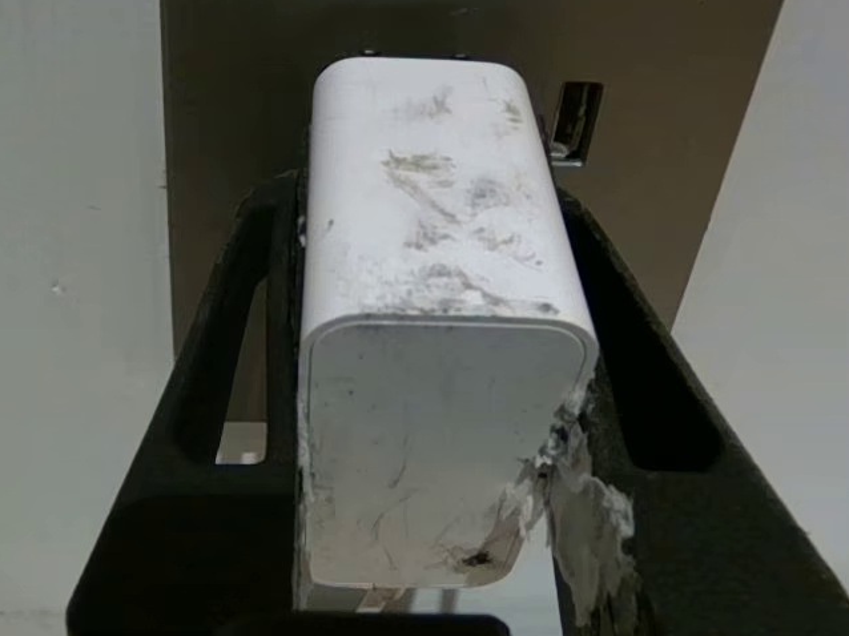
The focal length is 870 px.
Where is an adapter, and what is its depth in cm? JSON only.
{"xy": [443, 313], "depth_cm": 9.0}
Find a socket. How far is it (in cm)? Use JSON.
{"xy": [681, 100], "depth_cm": 13.3}
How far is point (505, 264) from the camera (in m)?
0.095
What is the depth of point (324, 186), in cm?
10.5
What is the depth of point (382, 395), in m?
0.096
